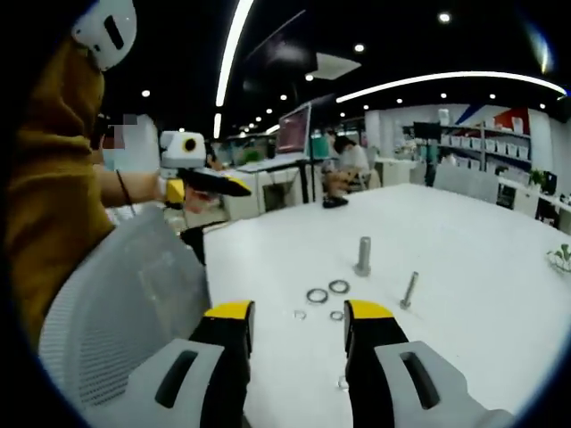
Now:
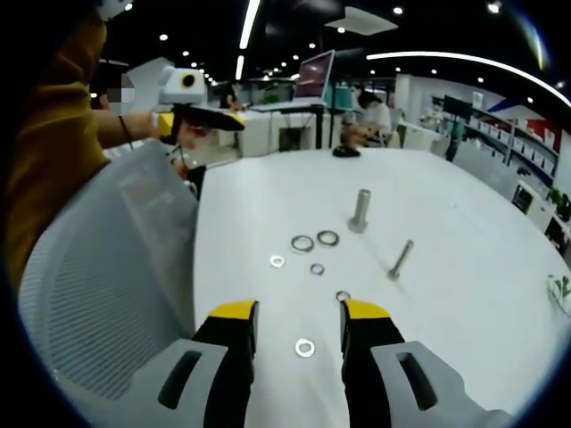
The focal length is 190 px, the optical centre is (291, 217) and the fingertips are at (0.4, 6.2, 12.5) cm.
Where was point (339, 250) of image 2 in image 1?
[351, 295]
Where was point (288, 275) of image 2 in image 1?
[310, 325]
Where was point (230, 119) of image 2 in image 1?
[234, 184]
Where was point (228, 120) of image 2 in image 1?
[233, 186]
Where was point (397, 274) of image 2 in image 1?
[408, 303]
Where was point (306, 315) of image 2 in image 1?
[330, 359]
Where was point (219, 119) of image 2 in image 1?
[224, 184]
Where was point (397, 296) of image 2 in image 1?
[411, 320]
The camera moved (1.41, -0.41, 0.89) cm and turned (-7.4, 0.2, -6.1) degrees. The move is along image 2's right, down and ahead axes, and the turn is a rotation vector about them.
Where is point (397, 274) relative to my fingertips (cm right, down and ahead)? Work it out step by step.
Match in image 1: (408, 303)
Lens distortion: too large to triangulate
Estimated depth ≈ 20.7 cm
Right of the camera ≈ 13.5 cm
Down from the camera ≈ 7.2 cm
Offset = (right, down, depth) - fingertips = (13.5, 7.2, 20.7) - (0.4, 6.2, 12.5) = (13.1, 1.0, 8.2) cm
Between the fingers? no
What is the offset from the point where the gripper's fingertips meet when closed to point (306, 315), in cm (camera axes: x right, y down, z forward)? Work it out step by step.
Match in image 1: (330, 359)
Lens distortion: too large to triangulate
Estimated depth ≈ 17.9 cm
Right of the camera ≈ 1.6 cm
Down from the camera ≈ 10.1 cm
Offset = (right, down, depth) - fingertips = (1.6, 10.1, 17.9) - (0.4, 6.2, 12.5) = (1.2, 3.9, 5.4) cm
Between the fingers? no
